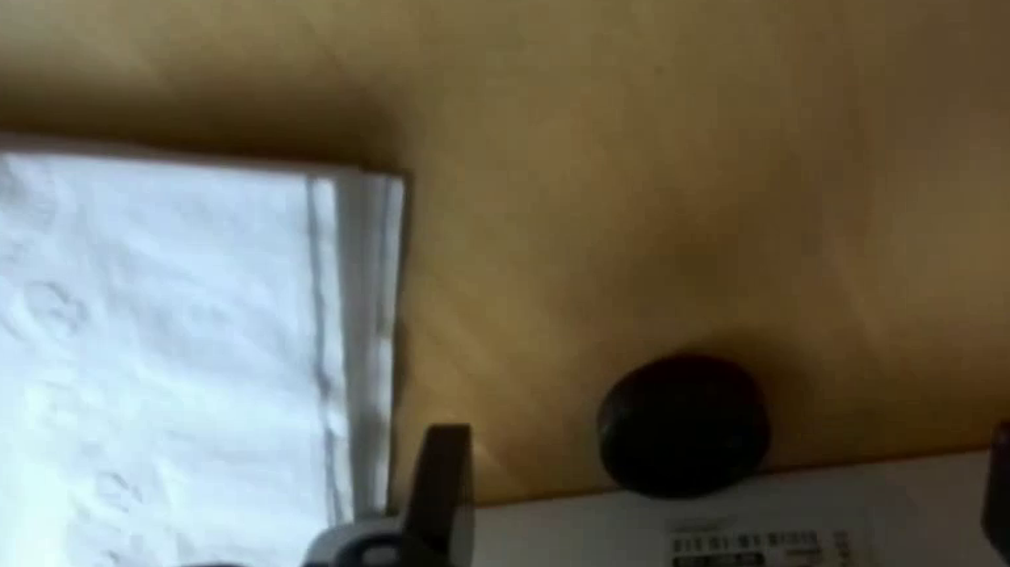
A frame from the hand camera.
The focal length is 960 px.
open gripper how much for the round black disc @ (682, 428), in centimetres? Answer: 3.0 centimetres
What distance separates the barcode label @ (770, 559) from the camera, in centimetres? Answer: 17.5 centimetres
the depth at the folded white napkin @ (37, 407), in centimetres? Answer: 16.1 centimetres
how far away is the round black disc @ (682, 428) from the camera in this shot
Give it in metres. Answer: 0.166 metres
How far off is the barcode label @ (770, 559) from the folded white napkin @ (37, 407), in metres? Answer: 0.129 metres
